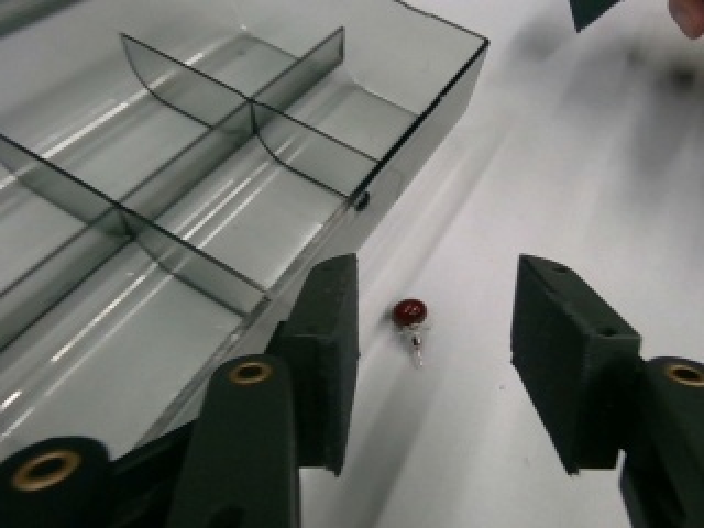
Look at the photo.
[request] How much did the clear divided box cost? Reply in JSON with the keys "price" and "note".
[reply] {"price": null, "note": "The photo doesn't show what the box cost, so I can't tell."}
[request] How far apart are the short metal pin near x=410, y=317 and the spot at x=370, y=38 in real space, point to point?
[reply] Looks like 12.0 centimetres.
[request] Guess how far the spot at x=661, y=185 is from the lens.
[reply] Looks like 19.9 centimetres.
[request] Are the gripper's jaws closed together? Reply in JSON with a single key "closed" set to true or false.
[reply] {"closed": false}
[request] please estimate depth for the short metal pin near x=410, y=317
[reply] Estimated at 14.6 centimetres.
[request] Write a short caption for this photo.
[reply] Gripper over a small red-topped item
